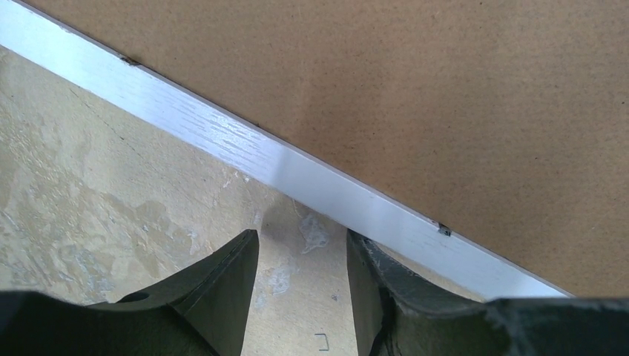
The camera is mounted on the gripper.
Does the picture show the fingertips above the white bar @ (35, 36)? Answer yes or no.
no
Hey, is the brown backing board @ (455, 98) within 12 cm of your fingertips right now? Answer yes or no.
yes
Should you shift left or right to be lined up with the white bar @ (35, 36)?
left
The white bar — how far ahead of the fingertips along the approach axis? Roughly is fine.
6 cm
